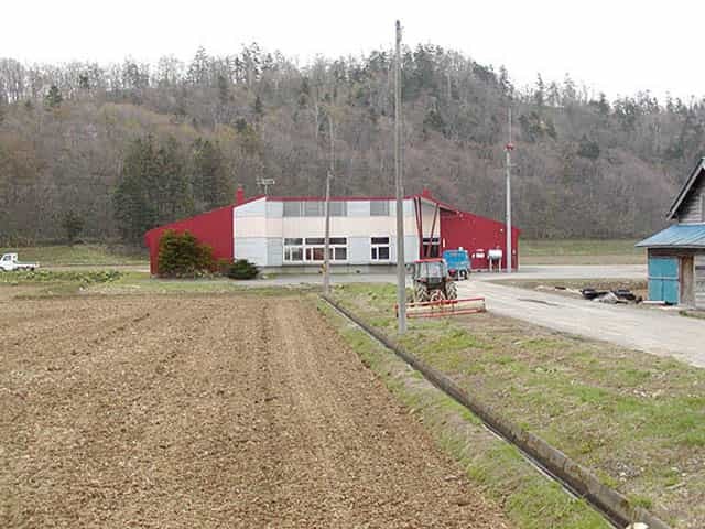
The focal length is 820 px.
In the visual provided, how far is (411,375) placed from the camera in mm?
14938

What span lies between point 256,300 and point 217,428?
27268 millimetres

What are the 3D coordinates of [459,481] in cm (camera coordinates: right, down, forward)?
(111, 224, 852)

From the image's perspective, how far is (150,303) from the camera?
3572 cm

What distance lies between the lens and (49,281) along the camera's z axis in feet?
175

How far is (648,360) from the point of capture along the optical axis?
14.0 meters

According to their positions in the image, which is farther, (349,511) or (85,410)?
(85,410)

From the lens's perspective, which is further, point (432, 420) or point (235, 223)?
point (235, 223)

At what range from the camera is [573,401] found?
10859mm

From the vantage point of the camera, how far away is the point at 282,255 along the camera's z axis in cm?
5784

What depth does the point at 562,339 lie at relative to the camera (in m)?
17.7

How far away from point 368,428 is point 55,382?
6.43m

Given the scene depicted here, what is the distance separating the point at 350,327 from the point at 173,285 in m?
25.2

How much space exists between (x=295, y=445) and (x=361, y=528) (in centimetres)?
302

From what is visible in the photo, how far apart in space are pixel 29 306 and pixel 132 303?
418 centimetres

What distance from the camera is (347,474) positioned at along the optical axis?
866 centimetres

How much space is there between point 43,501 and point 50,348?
1266cm

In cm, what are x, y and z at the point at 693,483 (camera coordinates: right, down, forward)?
(304, 195, 733)

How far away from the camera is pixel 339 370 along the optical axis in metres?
16.1

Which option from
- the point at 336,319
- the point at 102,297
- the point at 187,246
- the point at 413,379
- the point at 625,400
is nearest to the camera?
the point at 625,400

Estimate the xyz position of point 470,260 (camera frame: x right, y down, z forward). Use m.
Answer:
(8.43, -0.27, 58.59)

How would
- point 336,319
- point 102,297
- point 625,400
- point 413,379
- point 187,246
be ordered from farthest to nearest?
1. point 187,246
2. point 102,297
3. point 336,319
4. point 413,379
5. point 625,400

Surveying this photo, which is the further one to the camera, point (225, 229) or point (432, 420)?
point (225, 229)
